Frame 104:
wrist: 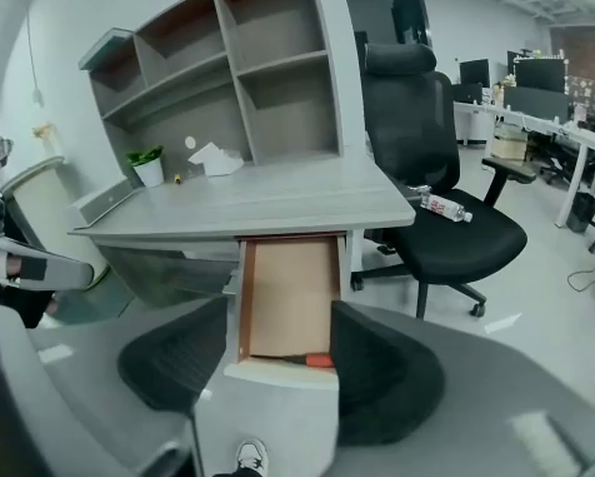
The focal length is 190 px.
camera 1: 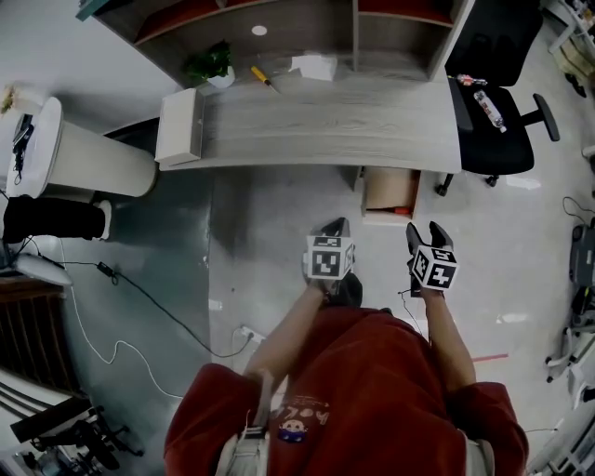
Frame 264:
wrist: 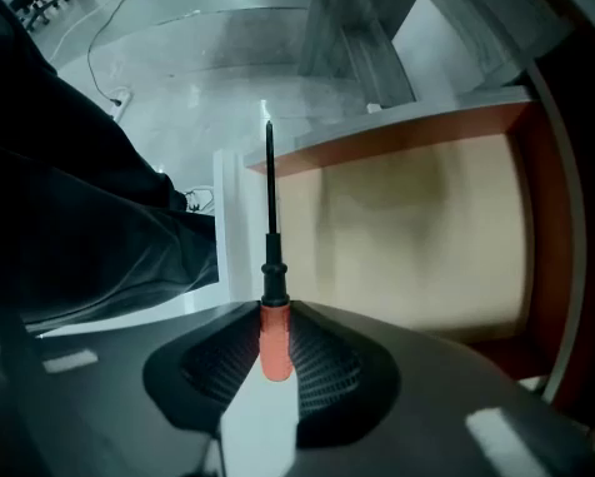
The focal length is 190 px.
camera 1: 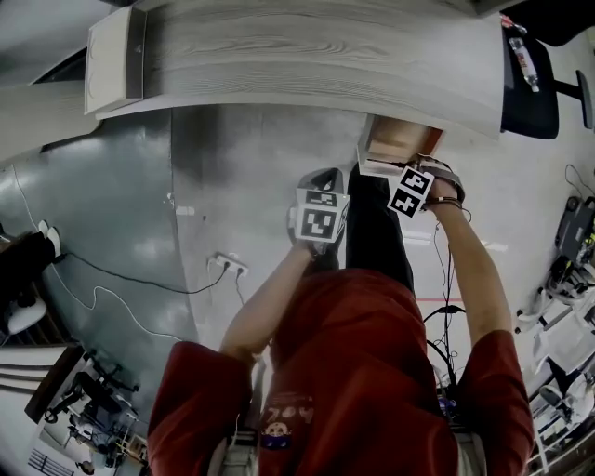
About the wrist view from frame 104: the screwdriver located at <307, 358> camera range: 330 millimetres
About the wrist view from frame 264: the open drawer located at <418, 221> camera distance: 147 millimetres
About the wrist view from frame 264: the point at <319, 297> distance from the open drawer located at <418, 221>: 118 millimetres
